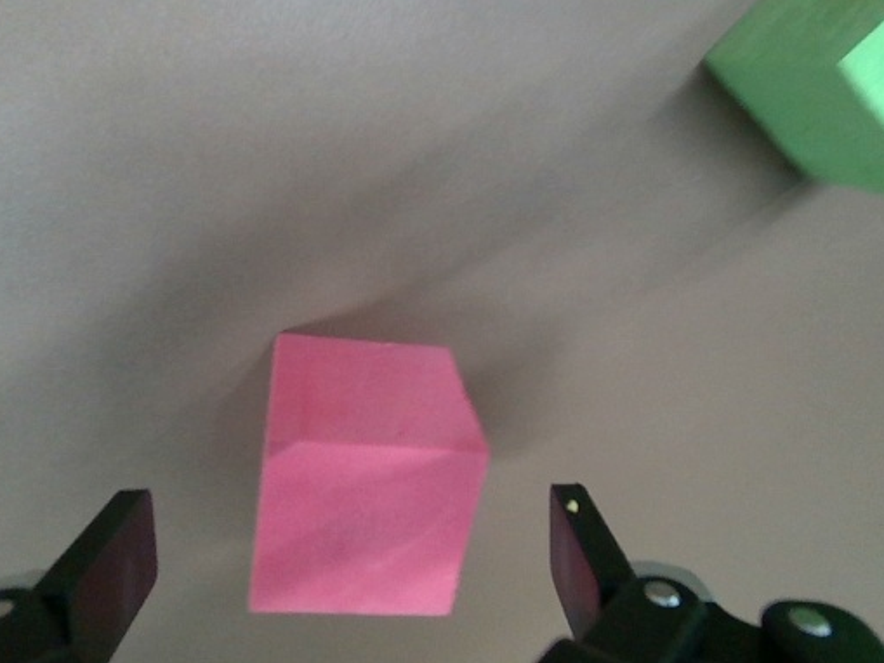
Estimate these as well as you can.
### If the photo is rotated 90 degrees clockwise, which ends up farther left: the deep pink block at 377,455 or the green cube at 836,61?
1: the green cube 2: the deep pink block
2

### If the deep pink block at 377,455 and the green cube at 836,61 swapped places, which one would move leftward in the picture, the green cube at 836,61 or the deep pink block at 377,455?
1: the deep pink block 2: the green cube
2

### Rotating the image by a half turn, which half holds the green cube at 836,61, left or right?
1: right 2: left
2

